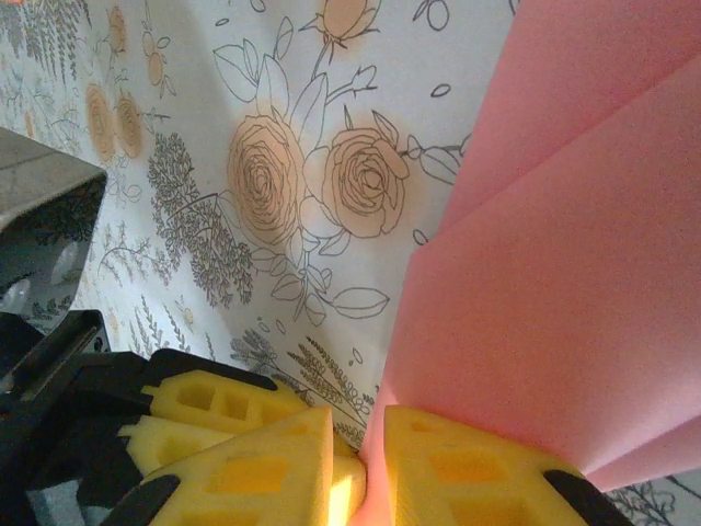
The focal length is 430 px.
Nearer to camera: the surface at (x=372, y=379), or the folded paper seen at (x=548, y=274)? Answer: Going with the folded paper seen at (x=548, y=274).
Estimate how far from the lens the surface at (x=326, y=315) is. Answer: It's roughly 12.2 centimetres from the lens.
If you stretched a string from the surface at (x=483, y=64) straight to the folded paper seen at (x=548, y=274), how long would it be? Answer: Around 3.9 centimetres, point to point.
In this picture, how far from the camera is the surface at (x=44, y=503)? Answer: It's roughly 9.0 centimetres from the lens.
How do the surface at (x=263, y=69) and the surface at (x=620, y=23) compare, which is closer to the camera? Answer: The surface at (x=620, y=23) is closer to the camera.
How do the surface at (x=309, y=302) and the surface at (x=483, y=64) compare, which is closer to the camera? Answer: The surface at (x=483, y=64) is nearer.
